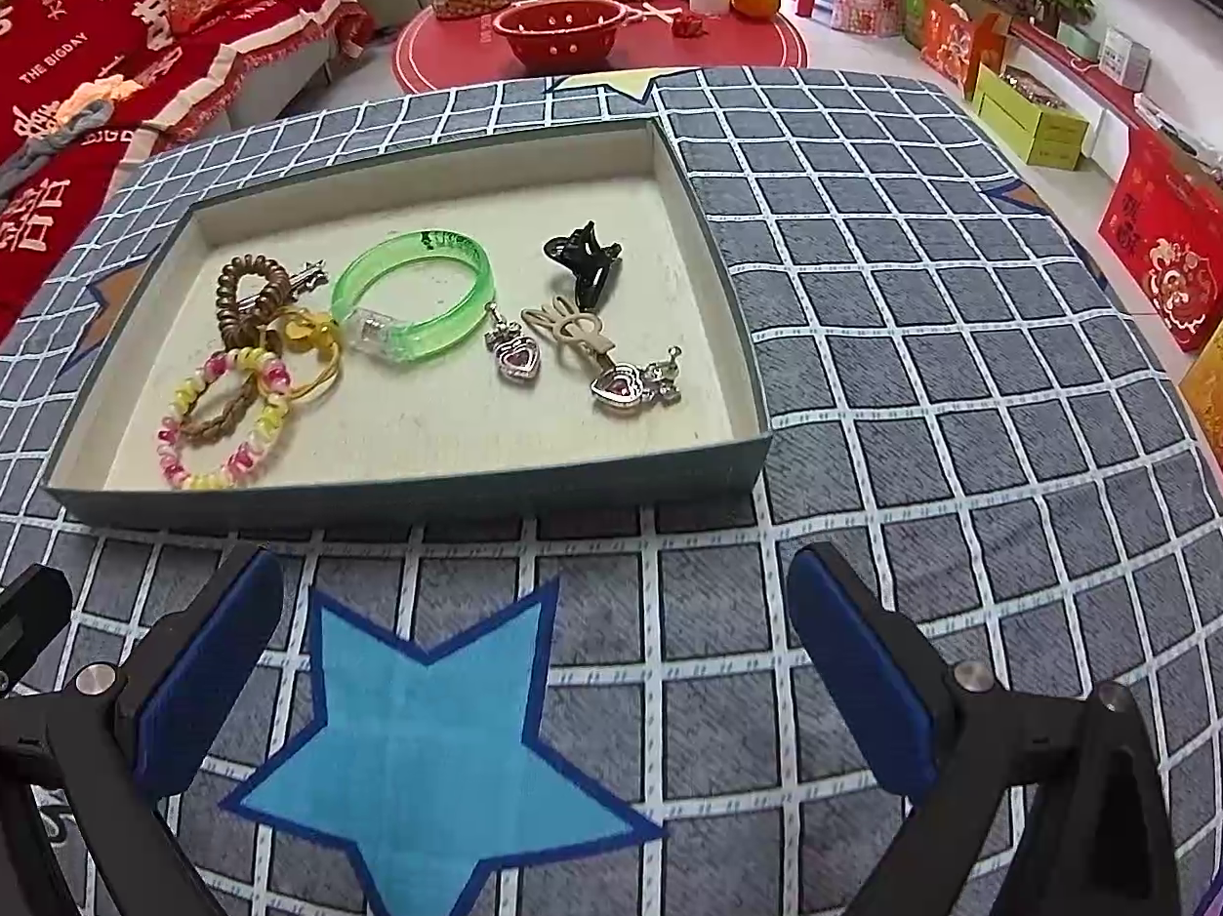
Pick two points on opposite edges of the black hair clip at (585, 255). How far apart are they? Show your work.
True span ≈ 3.0 cm
Opposite edges: (572, 231), (607, 292)
Span in pixels = √((607 − 572)² + (292 − 231)²) = 70 px
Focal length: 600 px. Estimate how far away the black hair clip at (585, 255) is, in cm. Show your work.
Distance from the camera = focal length × true span / span in pixels = 600 × 3.0 / 70 = 25.7 cm
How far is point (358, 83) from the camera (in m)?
2.000
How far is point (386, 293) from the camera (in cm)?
27.9
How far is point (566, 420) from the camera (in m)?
0.219
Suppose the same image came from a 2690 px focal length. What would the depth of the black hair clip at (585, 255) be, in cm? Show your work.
Distance from the camera = focal length × true span / span in pixels = 2690 × 3.0 / 70 = 115.3 cm
